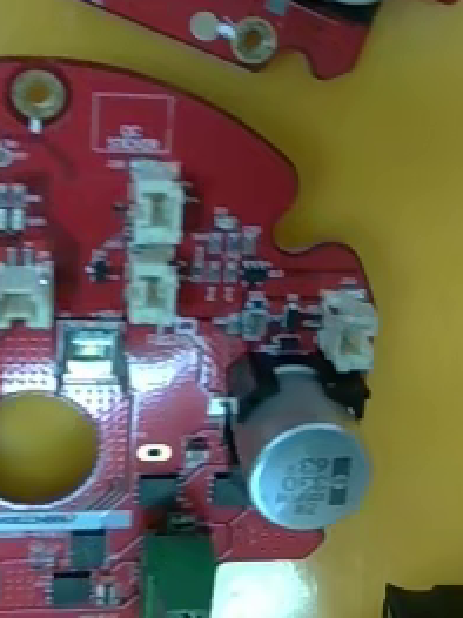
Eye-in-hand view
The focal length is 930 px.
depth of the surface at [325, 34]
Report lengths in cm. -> ~12.0 centimeters.
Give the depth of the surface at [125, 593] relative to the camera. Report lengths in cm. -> ~14.2 centimeters.
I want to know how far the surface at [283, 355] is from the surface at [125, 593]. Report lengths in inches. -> ~1.7 inches.
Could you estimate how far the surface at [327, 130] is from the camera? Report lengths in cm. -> ~13.0 centimeters.
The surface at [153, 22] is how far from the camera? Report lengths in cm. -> ~11.2 centimeters.
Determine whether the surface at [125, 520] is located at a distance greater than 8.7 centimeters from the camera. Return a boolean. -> True
